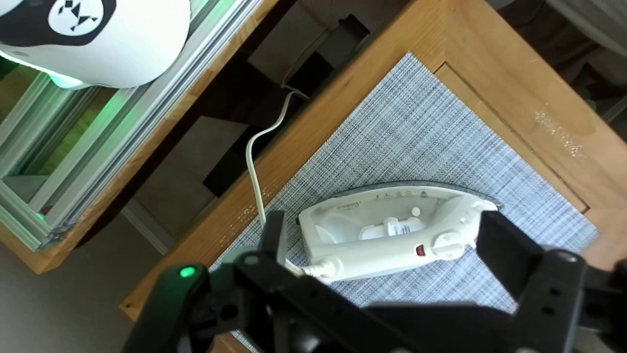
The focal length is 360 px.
Next: point (558, 165) or point (212, 36), which is closer to the camera?
Point (212, 36) is closer.

What's the as-the-crow-flies distance from point (437, 106) to point (562, 329)? A rough figure will do.
Roughly 15 in.

Who's closer to the camera, point (370, 323) or point (393, 190)?
Point (370, 323) sits closer.

What is the depth value of point (467, 109)? A rough figure will do.
Approximately 17 in.

What's the z-distance of point (562, 329) from the camera? A rough figure will do.
3 in or so.

Please compute the straight-line distance between point (370, 323) and point (212, 36). A rough figure will do.
It comes to 13 in.

Estimate how far from the lens point (437, 106) is. A rough figure will do.
Around 17 in.

